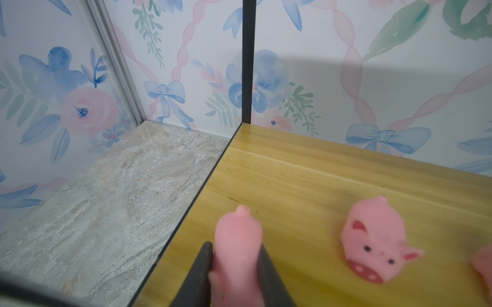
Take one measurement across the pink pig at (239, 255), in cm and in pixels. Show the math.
Actual size ≈ 2.1 cm
Opposite edges: (213, 256), (258, 255)
Apparent size = √((258 - 213)² + (256 - 255)²) = 45 px
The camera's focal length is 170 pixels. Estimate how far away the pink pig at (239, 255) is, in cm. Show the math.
Depth = focal length · actual size / apparent size = 170 · 2.1 / 45 = 7.9 cm
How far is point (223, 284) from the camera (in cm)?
7.4
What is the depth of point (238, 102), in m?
0.450
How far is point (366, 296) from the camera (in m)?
0.100
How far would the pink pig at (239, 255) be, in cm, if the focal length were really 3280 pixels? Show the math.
Depth = focal length · actual size / apparent size = 3280 · 2.1 / 45 = 153.1 cm
